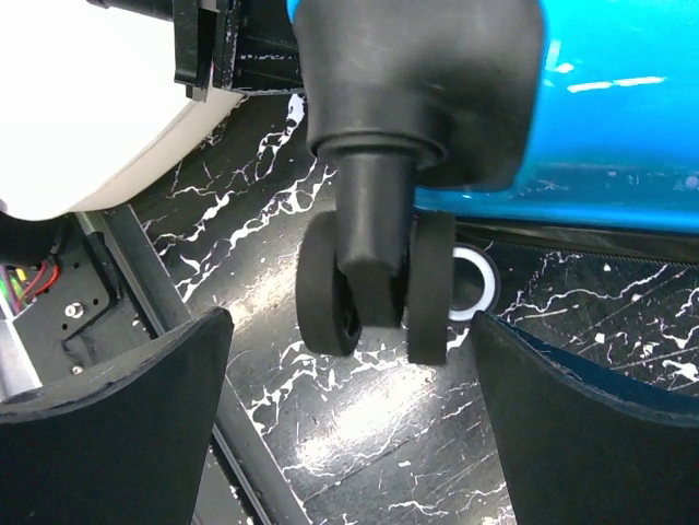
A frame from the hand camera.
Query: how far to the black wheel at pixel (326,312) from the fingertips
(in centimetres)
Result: 1.5 cm
